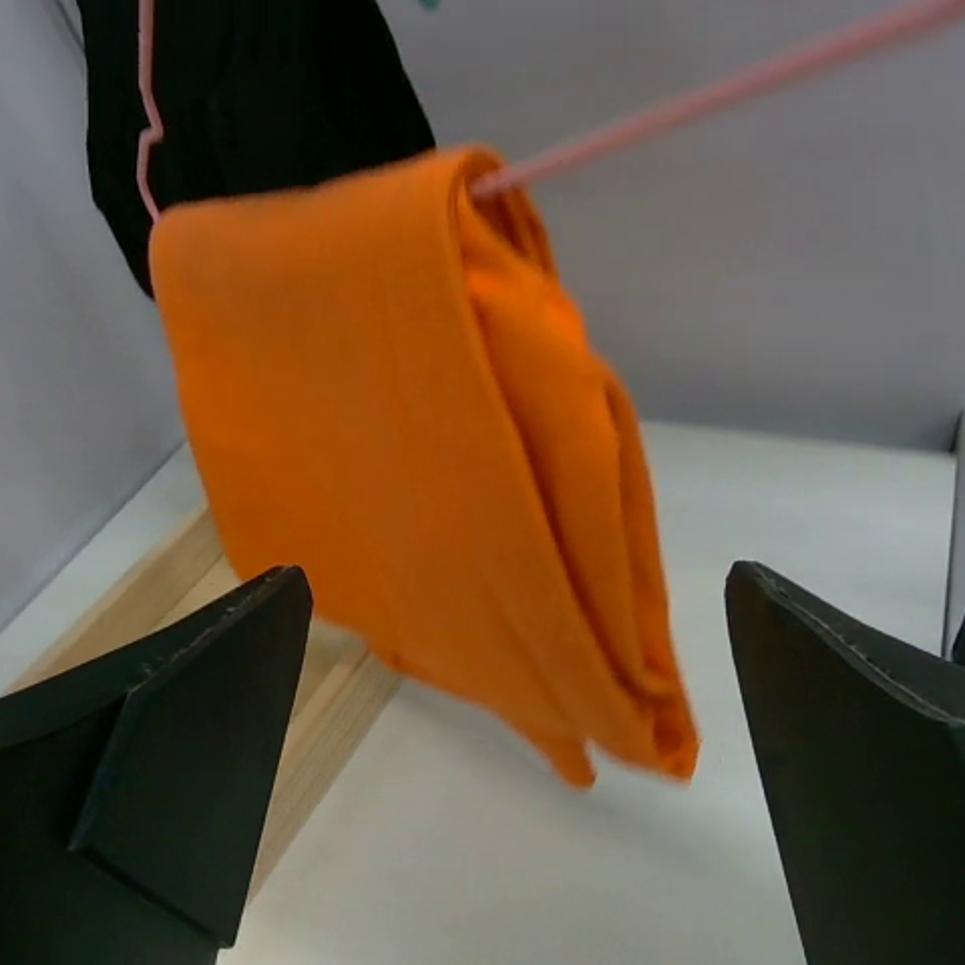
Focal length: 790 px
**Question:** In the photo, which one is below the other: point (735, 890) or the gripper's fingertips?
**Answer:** Point (735, 890).

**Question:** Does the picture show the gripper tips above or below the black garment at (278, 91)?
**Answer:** Below.

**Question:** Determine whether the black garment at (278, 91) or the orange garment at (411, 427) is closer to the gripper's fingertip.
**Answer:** The orange garment.

